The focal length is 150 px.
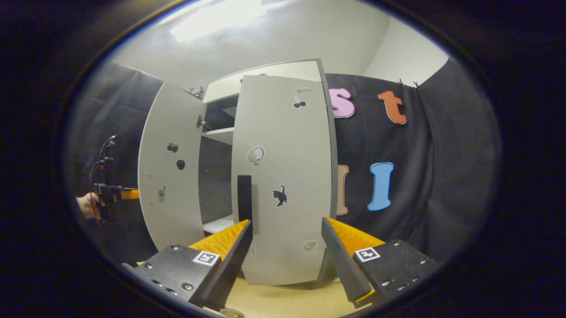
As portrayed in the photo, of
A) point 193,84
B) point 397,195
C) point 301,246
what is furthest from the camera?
point 193,84

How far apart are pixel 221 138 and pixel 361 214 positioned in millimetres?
867

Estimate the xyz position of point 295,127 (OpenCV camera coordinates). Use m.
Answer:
(0.033, -0.108, 0.379)

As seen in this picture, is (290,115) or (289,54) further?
(289,54)

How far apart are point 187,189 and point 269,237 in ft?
1.13

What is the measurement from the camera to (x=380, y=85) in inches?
27.32

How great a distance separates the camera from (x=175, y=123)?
36.5 centimetres

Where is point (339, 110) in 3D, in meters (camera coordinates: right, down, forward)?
(0.324, -0.341, 0.728)

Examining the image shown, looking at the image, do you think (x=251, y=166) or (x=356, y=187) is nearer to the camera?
(x=251, y=166)

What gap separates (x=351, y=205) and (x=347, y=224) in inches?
5.36

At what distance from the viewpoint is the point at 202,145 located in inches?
20.33

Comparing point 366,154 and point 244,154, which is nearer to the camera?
point 244,154

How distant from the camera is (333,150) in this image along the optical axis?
37.4 cm

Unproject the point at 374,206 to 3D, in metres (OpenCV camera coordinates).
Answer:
(0.524, 0.289, 0.662)

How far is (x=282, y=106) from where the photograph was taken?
0.38m

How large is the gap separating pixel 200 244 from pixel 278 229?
0.31 meters

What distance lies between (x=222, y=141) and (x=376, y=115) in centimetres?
88.9

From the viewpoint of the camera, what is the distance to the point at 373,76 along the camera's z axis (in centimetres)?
142.9

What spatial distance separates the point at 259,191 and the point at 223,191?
0.39m

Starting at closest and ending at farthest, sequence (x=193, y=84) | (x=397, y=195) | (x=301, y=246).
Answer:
1. (x=301, y=246)
2. (x=397, y=195)
3. (x=193, y=84)

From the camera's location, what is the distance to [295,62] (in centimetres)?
44.5

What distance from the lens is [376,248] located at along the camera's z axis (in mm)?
66

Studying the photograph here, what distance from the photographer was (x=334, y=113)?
28.86 inches
